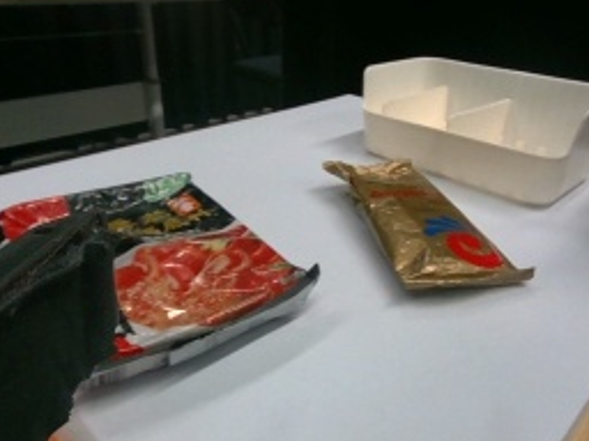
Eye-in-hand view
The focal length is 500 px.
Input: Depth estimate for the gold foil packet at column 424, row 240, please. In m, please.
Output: 0.339
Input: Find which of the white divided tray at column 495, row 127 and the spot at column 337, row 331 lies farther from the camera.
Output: white divided tray at column 495, row 127
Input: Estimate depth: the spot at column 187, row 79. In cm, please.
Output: 256.1
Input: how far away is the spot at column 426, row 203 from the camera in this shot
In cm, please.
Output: 38.5
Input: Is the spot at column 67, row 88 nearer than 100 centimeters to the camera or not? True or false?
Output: false
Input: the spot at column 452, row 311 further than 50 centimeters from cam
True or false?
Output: false
